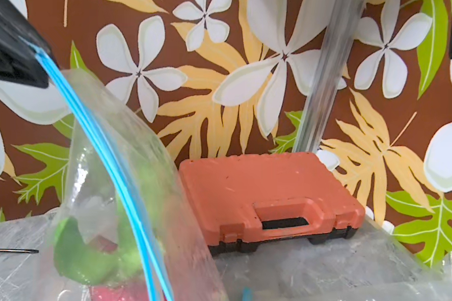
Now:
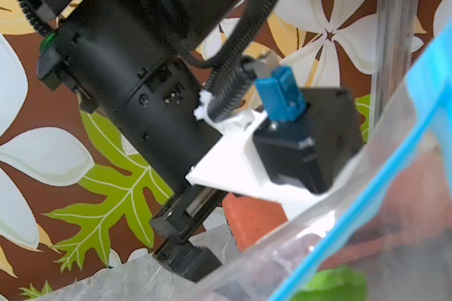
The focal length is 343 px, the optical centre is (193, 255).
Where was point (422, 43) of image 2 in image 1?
[346, 85]
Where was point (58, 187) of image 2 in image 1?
[34, 124]
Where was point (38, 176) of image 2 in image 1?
[17, 110]
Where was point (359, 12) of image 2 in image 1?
[308, 45]
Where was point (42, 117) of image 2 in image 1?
hidden
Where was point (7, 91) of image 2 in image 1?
hidden
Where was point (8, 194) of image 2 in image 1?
out of view
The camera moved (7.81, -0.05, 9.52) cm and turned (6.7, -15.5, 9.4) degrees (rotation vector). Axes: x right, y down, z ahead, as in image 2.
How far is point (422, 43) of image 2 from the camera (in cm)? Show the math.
Match in image 1: (346, 85)
Lens distortion: small, but non-square pixels can throw off triangulation
Depth ≈ 49.4 cm
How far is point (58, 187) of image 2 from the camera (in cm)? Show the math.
Match in image 1: (34, 124)
Lens distortion: small, but non-square pixels can throw off triangulation
Depth ≈ 48.8 cm
